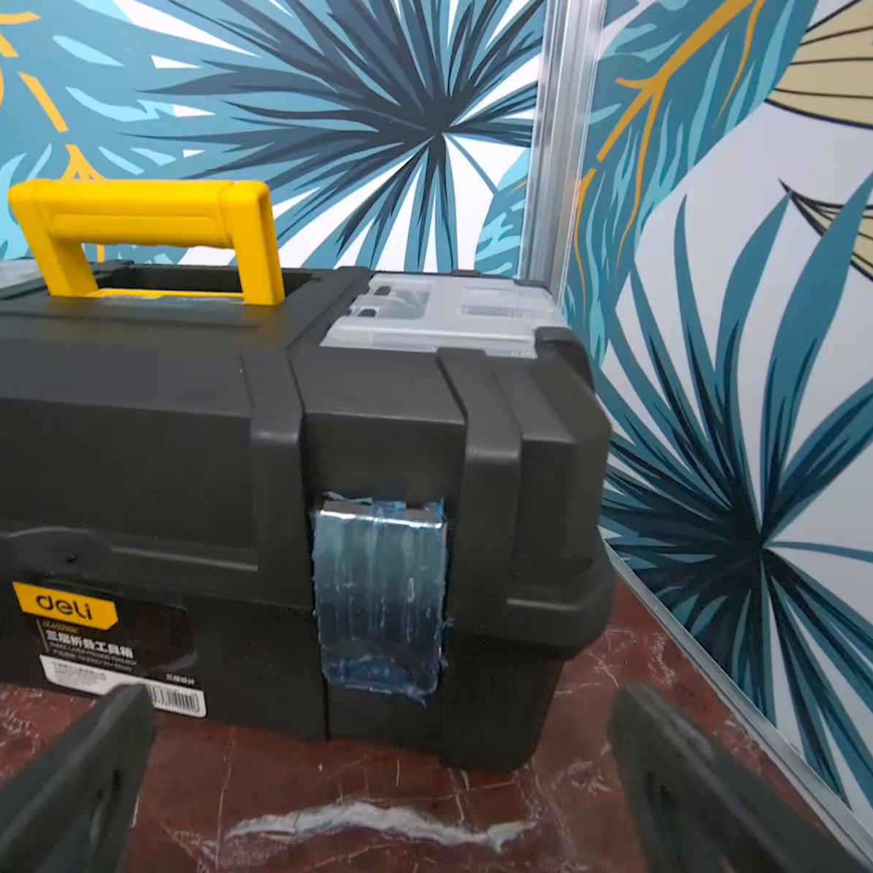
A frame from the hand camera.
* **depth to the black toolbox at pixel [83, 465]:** 187 millimeters
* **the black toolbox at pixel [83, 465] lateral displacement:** left 115 millimeters
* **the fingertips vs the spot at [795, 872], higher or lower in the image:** higher
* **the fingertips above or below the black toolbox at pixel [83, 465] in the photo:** below
